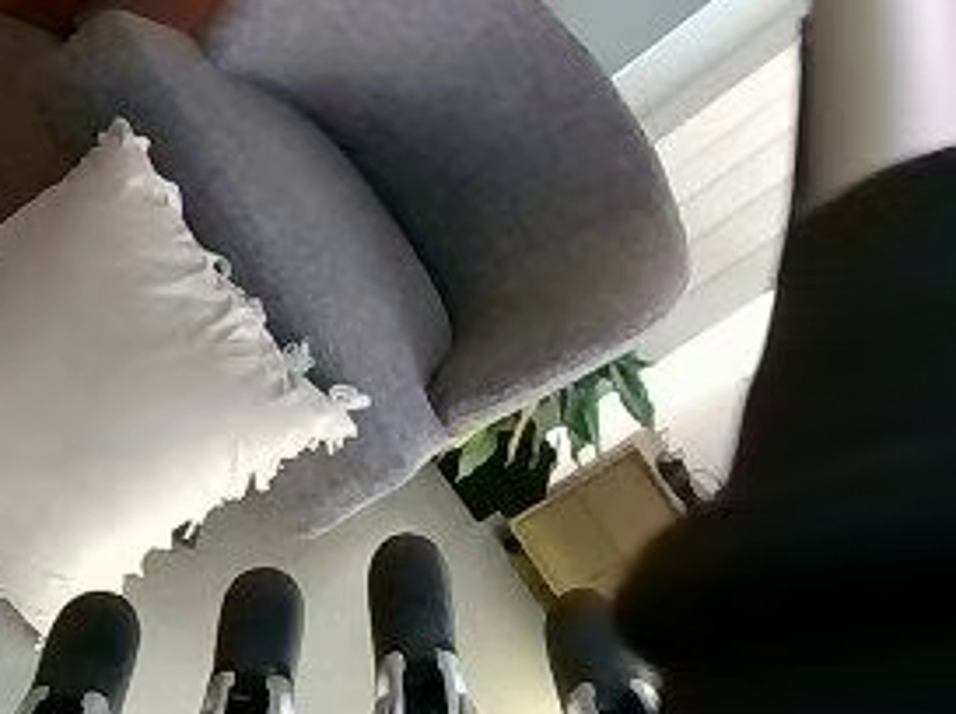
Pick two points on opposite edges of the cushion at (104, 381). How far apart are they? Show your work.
True size ≈ 37.0 cm
Edge pixels: (4, 225), (194, 519)
Apparent size = √((194 − 4)² + (519 − 225)²) = 350 px
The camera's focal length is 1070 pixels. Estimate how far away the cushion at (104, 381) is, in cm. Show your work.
Depth = focal length × true size / apparent size = 1070 × 37.0 / 350 = 113.1 cm
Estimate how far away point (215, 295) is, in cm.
113.1
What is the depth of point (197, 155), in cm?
122.4
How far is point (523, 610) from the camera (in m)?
2.49
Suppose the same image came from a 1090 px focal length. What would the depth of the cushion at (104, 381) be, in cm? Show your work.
Depth = focal length × true size / apparent size = 1090 × 37.0 / 350 = 115.2 cm
